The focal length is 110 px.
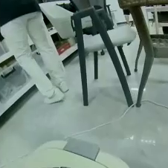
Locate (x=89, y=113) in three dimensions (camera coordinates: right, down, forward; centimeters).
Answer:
(4.5, 21.5, 81.9)

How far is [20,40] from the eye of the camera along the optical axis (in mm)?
805

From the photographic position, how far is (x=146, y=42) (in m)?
0.594

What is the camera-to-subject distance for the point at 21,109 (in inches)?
44.49

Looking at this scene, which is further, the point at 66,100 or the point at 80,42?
the point at 66,100

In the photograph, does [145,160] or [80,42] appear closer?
[145,160]

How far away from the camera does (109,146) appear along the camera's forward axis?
556 millimetres

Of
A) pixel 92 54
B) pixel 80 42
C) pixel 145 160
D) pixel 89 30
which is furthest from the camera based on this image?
pixel 92 54

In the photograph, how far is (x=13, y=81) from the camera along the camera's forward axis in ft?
3.581

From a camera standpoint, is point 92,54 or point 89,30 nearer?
point 89,30

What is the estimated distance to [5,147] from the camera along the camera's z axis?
68.6 centimetres

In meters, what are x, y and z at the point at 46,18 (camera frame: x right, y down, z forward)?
(-0.486, -0.960, 1.503)

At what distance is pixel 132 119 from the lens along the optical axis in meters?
0.679

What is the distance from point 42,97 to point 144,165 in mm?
1129

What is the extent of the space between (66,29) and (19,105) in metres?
1.082

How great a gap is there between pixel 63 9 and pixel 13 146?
1191mm

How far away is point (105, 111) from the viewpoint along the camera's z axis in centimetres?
79.9

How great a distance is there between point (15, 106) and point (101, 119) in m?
1.098

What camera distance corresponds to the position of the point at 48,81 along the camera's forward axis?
3.211ft

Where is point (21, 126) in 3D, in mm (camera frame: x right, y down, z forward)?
(-579, 380, 873)

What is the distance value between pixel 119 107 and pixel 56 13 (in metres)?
0.808

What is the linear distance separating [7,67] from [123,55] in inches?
44.55

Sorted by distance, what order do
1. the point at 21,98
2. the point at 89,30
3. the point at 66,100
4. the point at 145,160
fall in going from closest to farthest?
the point at 145,160 → the point at 66,100 → the point at 21,98 → the point at 89,30
